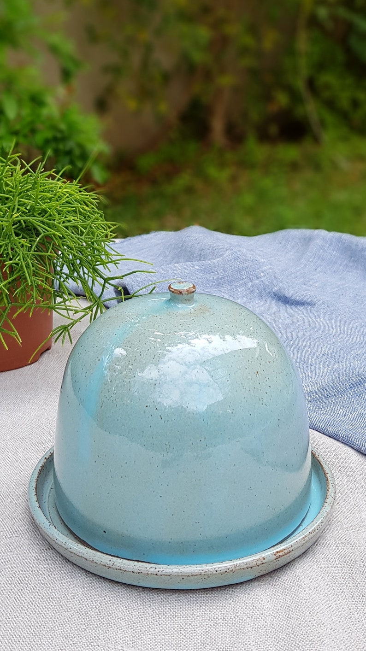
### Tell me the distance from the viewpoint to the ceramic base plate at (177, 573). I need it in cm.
54.3 cm

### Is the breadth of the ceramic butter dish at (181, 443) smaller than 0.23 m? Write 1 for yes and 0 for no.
1

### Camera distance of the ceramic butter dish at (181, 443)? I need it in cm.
53.8 cm

